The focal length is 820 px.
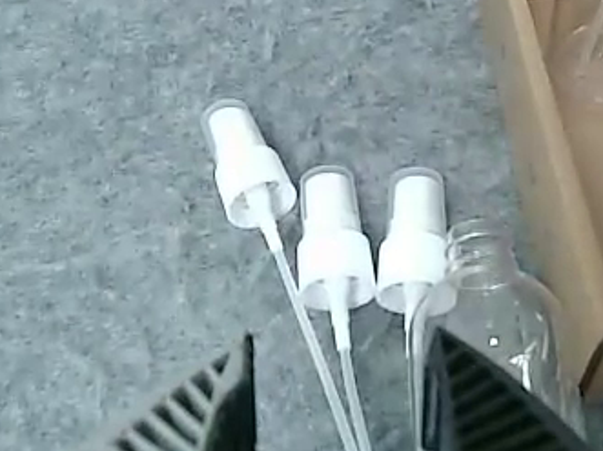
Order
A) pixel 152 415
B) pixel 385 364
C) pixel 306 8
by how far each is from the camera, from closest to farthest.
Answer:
pixel 152 415 < pixel 385 364 < pixel 306 8

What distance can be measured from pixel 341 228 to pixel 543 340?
70mm

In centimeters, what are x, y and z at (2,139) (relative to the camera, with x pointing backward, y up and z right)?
(-32.4, 3.3, -11.5)

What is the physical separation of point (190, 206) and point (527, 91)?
0.12 m

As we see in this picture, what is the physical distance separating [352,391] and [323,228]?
0.169 feet

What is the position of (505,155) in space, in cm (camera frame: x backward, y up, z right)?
(-28.2, 2.4, 7.1)

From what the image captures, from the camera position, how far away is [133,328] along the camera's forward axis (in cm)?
27.0

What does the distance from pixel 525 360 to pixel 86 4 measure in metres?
0.24

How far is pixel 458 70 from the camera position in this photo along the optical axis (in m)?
0.30

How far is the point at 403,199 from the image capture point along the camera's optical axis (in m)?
0.26

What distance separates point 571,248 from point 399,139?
100 mm

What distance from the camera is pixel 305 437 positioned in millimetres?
242

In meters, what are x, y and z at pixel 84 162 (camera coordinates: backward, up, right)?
(-0.311, 0.023, -0.081)

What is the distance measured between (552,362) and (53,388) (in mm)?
154

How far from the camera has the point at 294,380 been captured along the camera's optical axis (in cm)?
25.1

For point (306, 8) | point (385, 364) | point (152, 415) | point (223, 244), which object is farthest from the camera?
point (306, 8)

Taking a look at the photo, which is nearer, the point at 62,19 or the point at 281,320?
the point at 281,320

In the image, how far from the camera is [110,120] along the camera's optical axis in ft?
1.05

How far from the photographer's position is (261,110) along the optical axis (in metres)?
0.31

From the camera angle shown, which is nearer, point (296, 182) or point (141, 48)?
point (296, 182)

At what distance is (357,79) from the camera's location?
0.31 metres

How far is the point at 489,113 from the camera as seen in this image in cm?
29.3

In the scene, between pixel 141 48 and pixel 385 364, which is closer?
pixel 385 364
